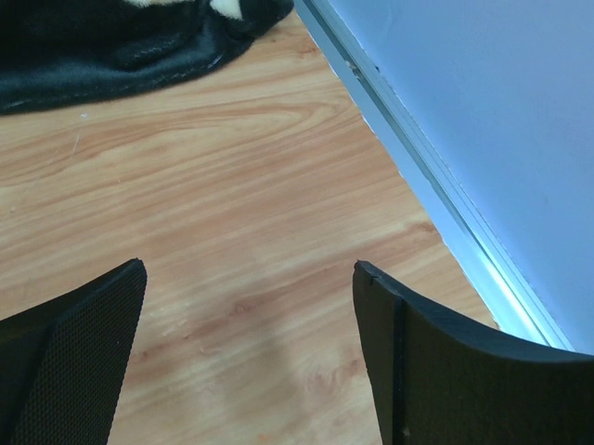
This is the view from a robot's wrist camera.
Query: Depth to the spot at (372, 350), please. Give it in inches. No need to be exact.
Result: About 5 inches.
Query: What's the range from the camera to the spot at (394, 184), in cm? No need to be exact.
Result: About 29 centimeters.
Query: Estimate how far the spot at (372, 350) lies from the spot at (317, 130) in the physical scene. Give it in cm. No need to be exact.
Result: About 19 centimeters.
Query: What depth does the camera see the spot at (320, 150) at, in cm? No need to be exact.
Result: About 28 centimeters.
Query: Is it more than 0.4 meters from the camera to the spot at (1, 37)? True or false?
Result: False.
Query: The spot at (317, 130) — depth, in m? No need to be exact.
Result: About 0.29 meters.
